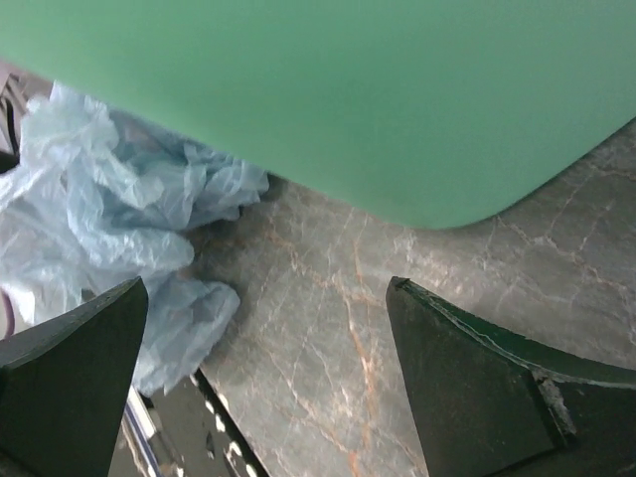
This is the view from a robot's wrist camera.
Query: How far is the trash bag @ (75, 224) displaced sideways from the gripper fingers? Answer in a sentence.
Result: To be in line with the trash bag @ (75, 224), the fingertips should slide 87 millimeters left.
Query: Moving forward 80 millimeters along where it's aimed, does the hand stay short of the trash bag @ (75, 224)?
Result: no
